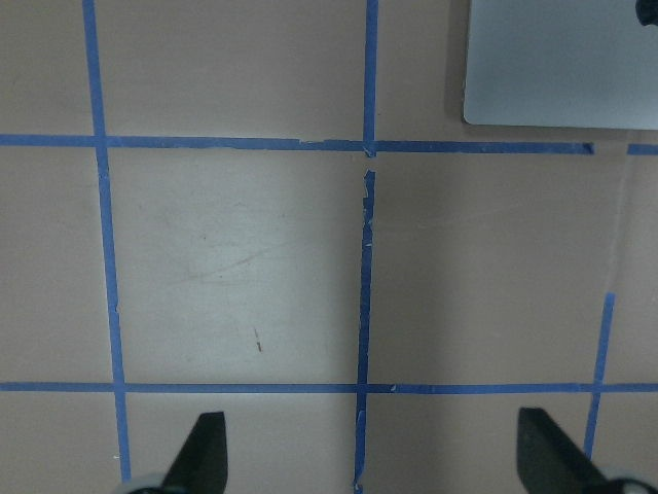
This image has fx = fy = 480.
hand move to the notebook located at (x=560, y=62) ... right: 18.5 cm; up: 19.0 cm; forward: 28.0 cm
